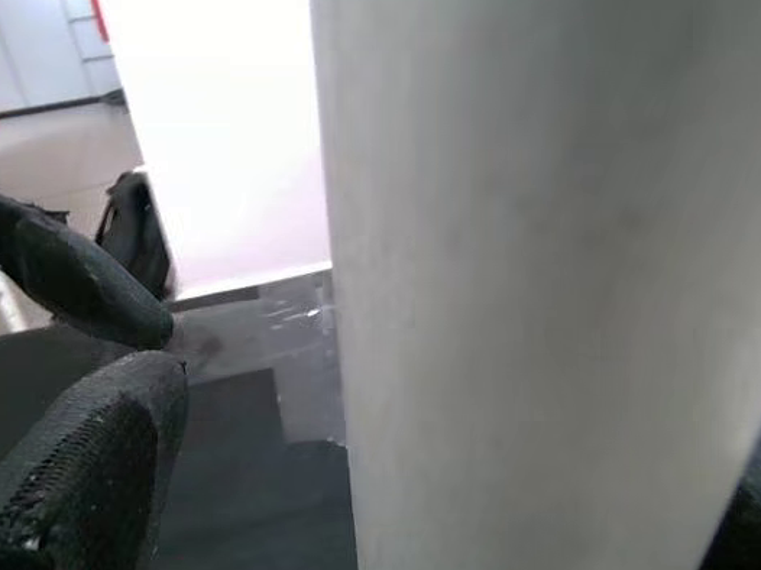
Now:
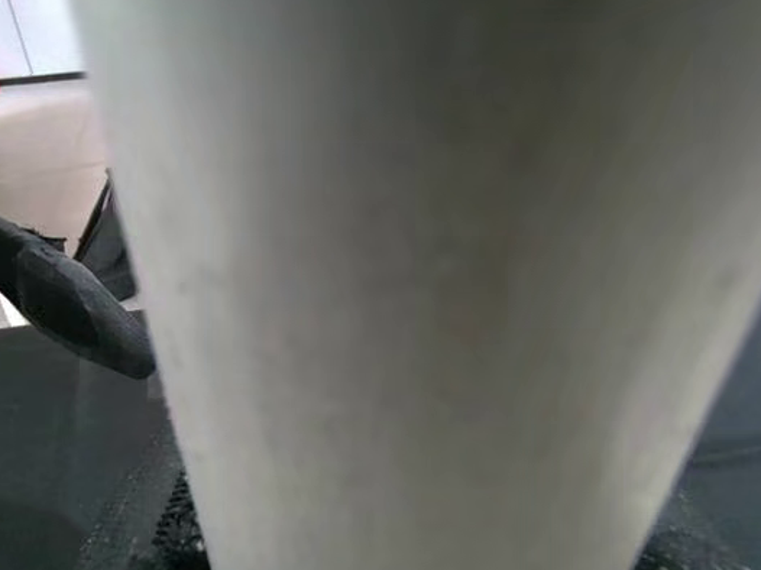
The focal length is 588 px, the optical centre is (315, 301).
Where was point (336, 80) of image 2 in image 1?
out of view
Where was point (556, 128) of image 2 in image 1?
out of view
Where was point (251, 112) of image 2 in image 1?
out of view
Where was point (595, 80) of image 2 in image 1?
out of view
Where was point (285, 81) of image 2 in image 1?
out of view
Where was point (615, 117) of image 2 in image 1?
out of view
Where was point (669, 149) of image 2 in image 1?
out of view
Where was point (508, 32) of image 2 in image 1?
out of view
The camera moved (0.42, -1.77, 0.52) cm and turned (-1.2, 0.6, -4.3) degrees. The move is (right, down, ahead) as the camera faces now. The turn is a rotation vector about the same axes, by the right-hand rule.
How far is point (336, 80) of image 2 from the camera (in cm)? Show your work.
In image 1: out of view, so can't triangulate
Estimated depth ~ 4.1 cm
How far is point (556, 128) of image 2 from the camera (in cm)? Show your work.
In image 1: out of view, so can't triangulate
Estimated depth ~ 4.0 cm
